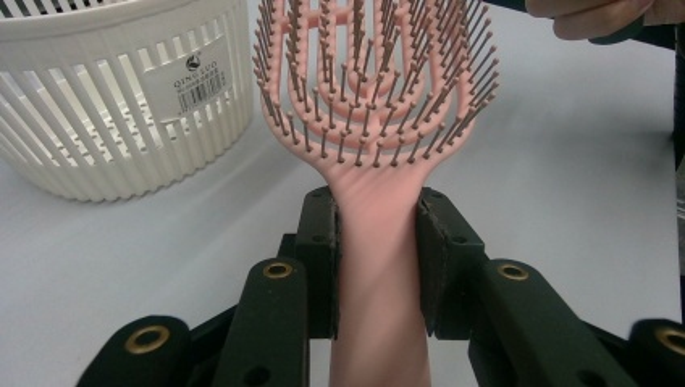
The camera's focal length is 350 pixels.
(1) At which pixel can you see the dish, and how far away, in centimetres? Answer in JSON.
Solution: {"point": null, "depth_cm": null}
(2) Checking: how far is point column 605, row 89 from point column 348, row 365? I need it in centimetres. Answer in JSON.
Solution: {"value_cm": 35.9}
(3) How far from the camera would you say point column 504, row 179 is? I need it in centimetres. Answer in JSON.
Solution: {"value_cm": 23.3}
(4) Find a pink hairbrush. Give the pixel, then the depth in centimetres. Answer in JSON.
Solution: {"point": [377, 104], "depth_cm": 9.5}
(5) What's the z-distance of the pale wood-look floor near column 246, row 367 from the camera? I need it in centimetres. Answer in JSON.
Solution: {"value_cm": null}
